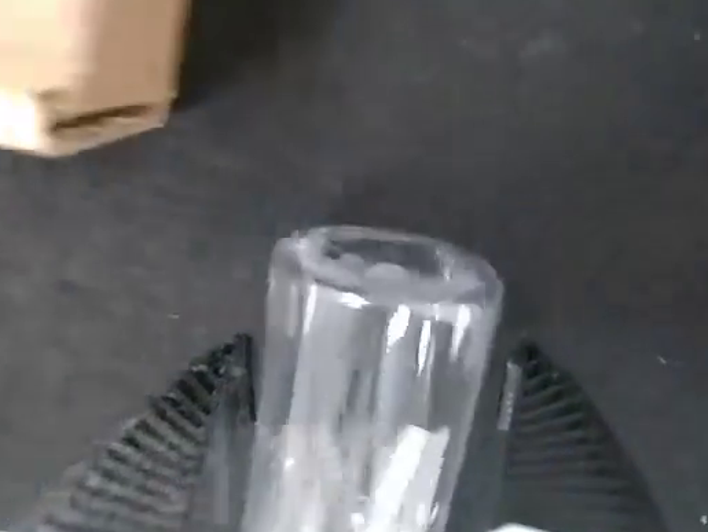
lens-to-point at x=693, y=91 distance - 12.3 centimetres
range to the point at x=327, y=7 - 11.9 centimetres
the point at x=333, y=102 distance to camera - 12.4 centimetres
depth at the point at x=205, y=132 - 12.7 centimetres
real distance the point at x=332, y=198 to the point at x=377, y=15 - 3.6 centimetres
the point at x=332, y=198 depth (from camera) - 13.0 centimetres
